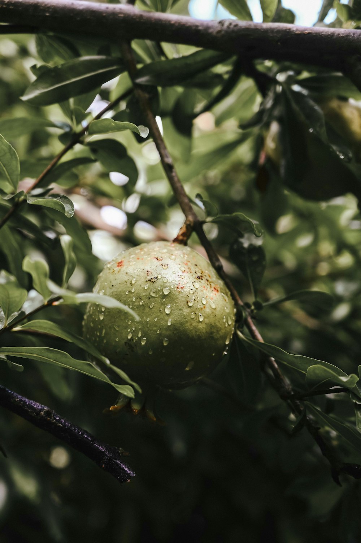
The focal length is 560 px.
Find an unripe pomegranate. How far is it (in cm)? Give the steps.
Pixel: (162, 315)
Endpoints: (115, 257), (209, 371)
Size in pixels = √((209 - 115)² + (371 - 257)²) = 148 px
Physical size ≈ 7.5 cm
Depth = focal length · physical size / size in pixels = 560 · 7.5 / 148 = 28.4 cm
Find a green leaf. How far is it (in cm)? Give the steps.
Pixel: (75, 341)
Endpoints: (31, 320), (140, 388)
Size in pixels = √((140 - 31)² + (388 - 320)²) = 128 px
Physical size ≈ 6.0 cm
Depth = focal length · physical size / size in pixels = 560 · 6.0 / 128 = 26.2 cm
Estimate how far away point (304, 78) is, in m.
0.371
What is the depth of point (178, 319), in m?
0.276
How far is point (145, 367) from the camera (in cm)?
28.1
